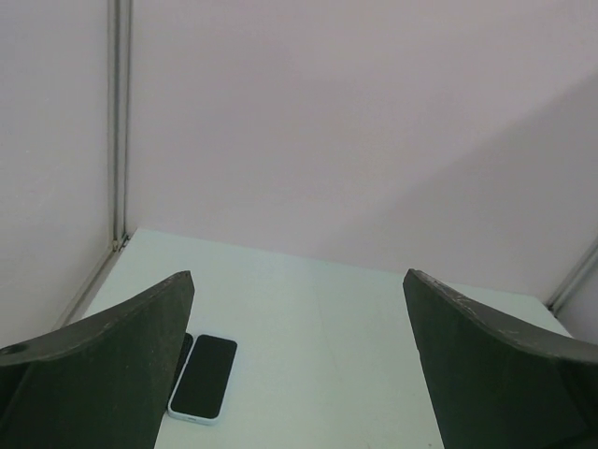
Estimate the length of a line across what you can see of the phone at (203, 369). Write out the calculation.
Physical size ≈ 14.3 cm
Edge pixels: (191, 421), (212, 335)
Size in the image = √((212 - 191)² + (421 - 335)²) = 89 px
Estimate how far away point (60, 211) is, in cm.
57.1
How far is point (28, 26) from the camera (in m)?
0.419
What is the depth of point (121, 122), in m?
0.700
